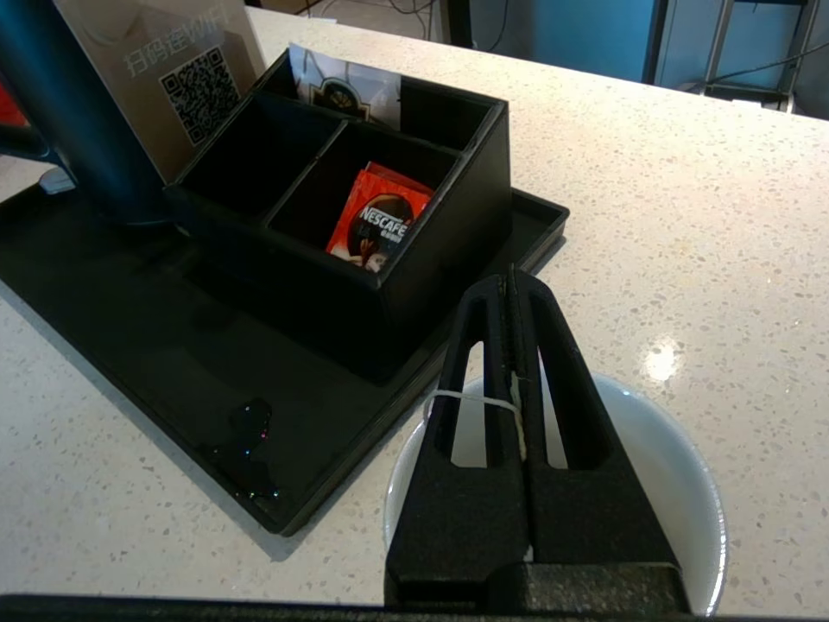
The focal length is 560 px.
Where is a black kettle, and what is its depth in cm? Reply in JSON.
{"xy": [80, 136], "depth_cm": 33.9}
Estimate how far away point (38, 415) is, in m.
0.304
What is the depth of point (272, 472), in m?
0.266
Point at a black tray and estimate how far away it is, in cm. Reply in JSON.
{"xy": [272, 415], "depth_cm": 28.8}
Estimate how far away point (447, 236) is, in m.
0.285
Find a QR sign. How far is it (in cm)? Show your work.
Position in the image: (199, 85)
Opposite edges: (176, 112), (233, 80)
Span in pixels = sqrt((233 - 176)^2 + (112 - 80)^2) = 65 px
True span: about 4.3 cm
Depth = focal length * true span / span in pixels = 560 * 4.3 / 65 = 37.0 cm
